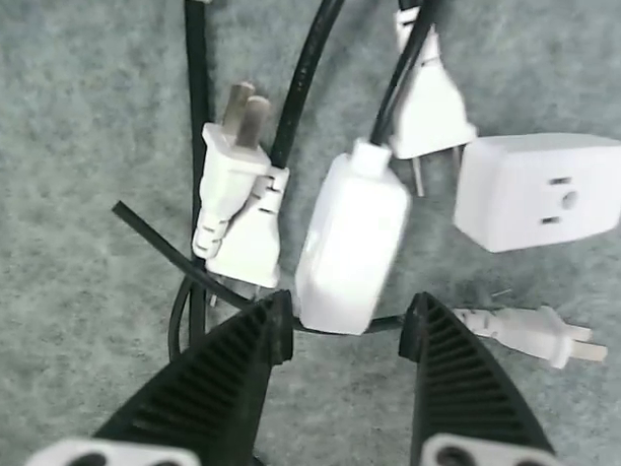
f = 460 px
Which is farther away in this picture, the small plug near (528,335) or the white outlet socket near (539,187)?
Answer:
I'd go with the small plug.
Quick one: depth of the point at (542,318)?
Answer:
Roughly 176 millimetres from the viewpoint.
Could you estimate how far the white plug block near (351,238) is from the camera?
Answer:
I'd estimate 130 millimetres.
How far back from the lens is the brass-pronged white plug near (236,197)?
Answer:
133 millimetres.
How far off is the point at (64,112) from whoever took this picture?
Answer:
133 millimetres or so.
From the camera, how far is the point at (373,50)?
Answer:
The depth is 124 millimetres.
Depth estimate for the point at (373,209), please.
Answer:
Around 127 millimetres.
